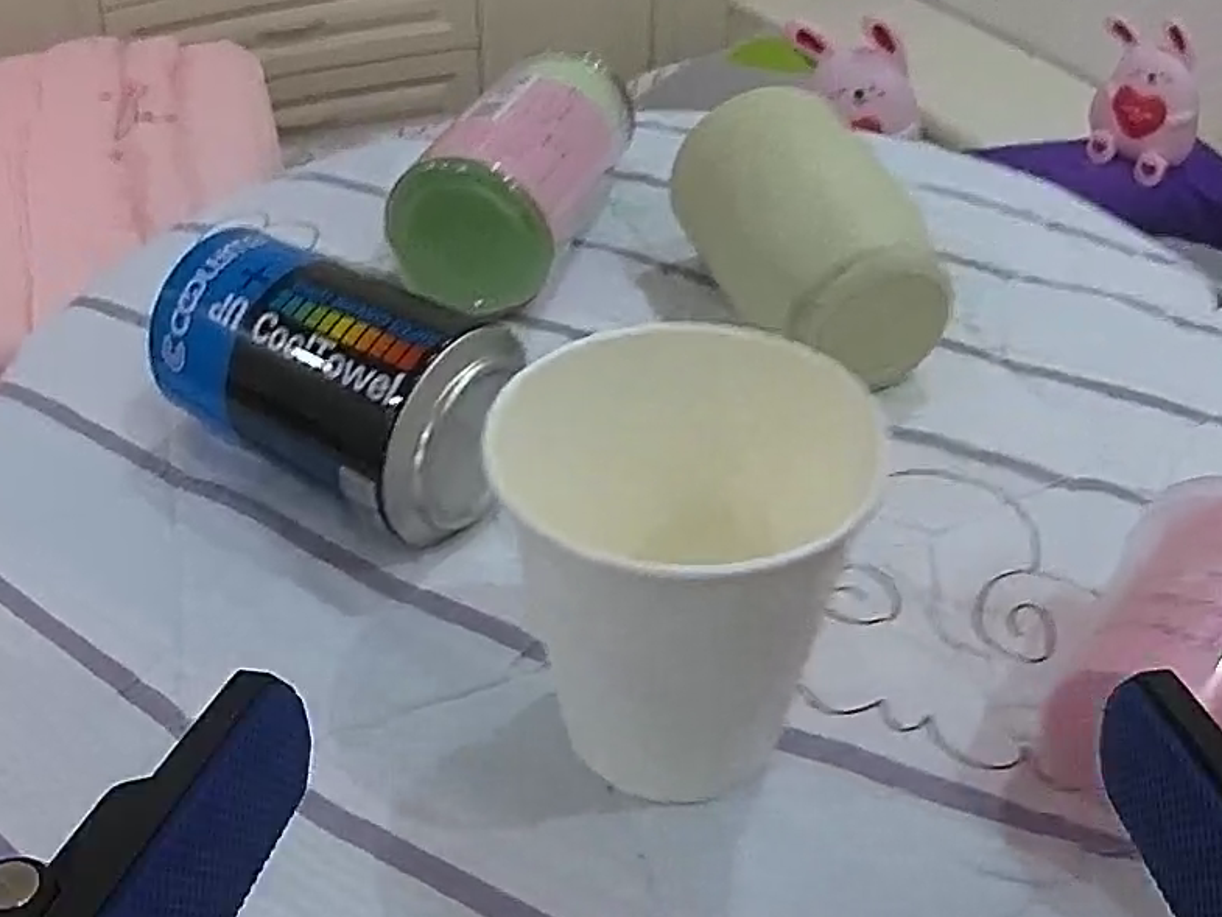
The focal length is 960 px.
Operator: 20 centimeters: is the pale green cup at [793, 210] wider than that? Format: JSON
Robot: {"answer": false}
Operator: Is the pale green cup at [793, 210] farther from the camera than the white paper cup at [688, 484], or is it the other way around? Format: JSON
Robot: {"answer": "pale green cup"}
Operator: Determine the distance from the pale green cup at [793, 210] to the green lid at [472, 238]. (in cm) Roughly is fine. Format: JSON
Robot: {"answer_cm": 11}
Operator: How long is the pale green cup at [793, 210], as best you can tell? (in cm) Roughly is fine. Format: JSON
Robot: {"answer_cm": 12}
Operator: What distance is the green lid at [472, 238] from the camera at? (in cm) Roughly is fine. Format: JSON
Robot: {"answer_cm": 33}
